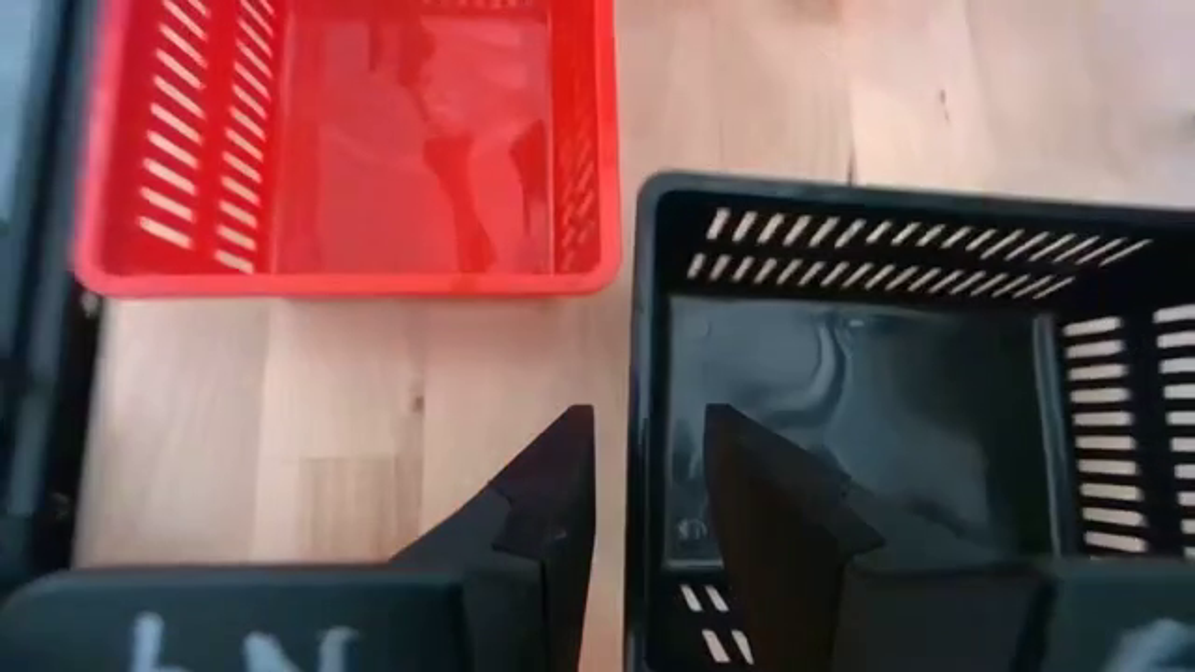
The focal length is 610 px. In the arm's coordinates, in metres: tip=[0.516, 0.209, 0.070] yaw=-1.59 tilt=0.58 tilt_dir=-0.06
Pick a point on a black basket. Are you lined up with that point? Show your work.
Black basket: at (947, 335)
Spot straight below the gripper: (623, 453)
Gap right in the picture ≈ 0.104 m
Gap up in the picture ≈ 0.038 m
Picture right, in the arm's axes = (cos(yaw), sin(yaw)) = (cos(-1.59), sin(-1.59)) = (-0.019, -1.000)
Picture up, in the arm's axes = (-sin(yaw), cos(yaw)) = (1.000, -0.019)
Move = gap right · picture right + gap up · picture up = 0.104 · (-0.019, -1.000) + 0.038 · (1.000, -0.019) = (0.036, -0.105) m
Goal = tip + move = (0.516, 0.209) + (0.036, -0.105) = (0.552, 0.104) m
Distance to move = √(0.036² + (-0.105)²) = 0.111 m
Lined up (within 0.02 m)? 0.111 ≥ 0.02, so no
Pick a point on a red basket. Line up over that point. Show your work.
Red basket: at (350, 146)
Spot straight below the gripper: (623, 453)
Gap right in the picture ≈ -0.088 m
Gap up in the picture ≈ 0.096 m
Picture right, in the arm's axes = (cos(yaw), sin(yaw)) = (cos(-1.59), sin(-1.59)) = (-0.019, -1.000)
Picture up, in the arm's axes = (-sin(yaw), cos(yaw)) = (1.000, -0.019)
Move = gap right · picture right + gap up · picture up = -0.088 · (-0.019, -1.000) + 0.096 · (1.000, -0.019) = (0.098, 0.086) m
Goal = tip + move = (0.516, 0.209) + (0.098, 0.086) = (0.614, 0.295) m
Distance to move = √(0.098² + 0.086²) = 0.130 m
Lined up before the move (within 0.02 m)? 0.130 ≥ 0.02, so no
